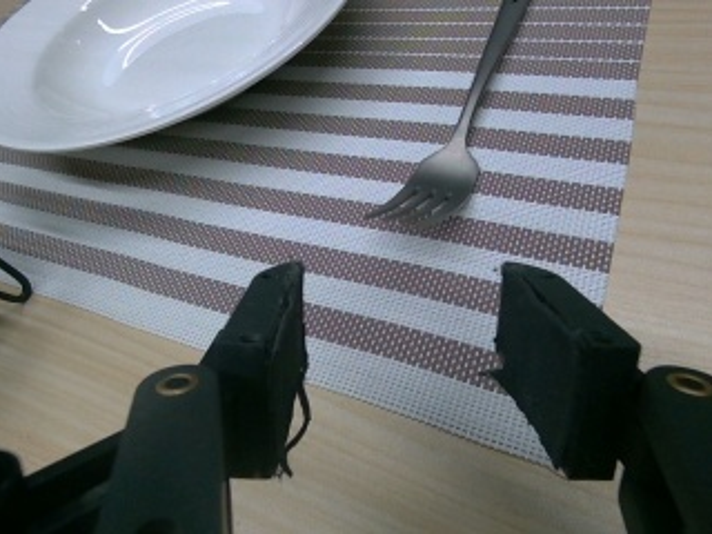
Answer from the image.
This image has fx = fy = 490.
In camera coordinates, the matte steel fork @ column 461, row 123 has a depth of 19.0 cm.
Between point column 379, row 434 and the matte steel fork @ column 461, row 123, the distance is 12.3 cm.
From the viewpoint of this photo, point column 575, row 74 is 19.5 cm away.
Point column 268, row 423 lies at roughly 7.2 cm from the camera.
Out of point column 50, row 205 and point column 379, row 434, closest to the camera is point column 379, row 434.
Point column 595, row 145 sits 17.2 cm from the camera.
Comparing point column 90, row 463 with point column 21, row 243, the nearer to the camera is point column 90, row 463.
